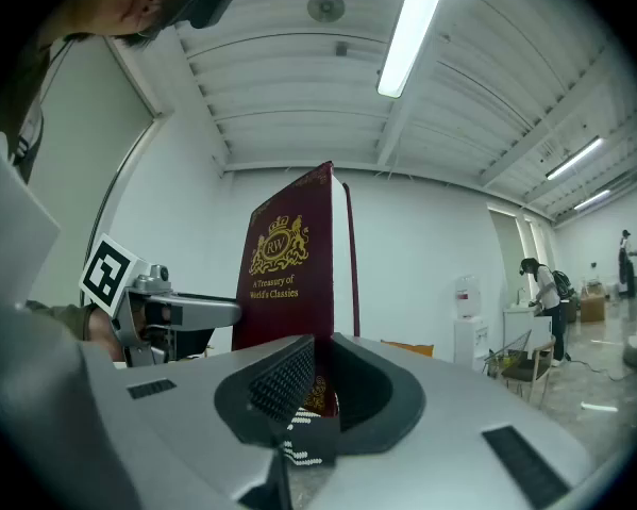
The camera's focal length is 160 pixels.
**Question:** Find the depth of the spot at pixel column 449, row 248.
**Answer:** 5.4 ft.

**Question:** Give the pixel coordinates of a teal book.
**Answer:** The camera can't see the teal book from here.

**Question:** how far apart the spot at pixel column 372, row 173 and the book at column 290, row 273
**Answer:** 7.1 ft.

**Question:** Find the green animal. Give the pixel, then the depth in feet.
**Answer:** I can't find the green animal in this picture.

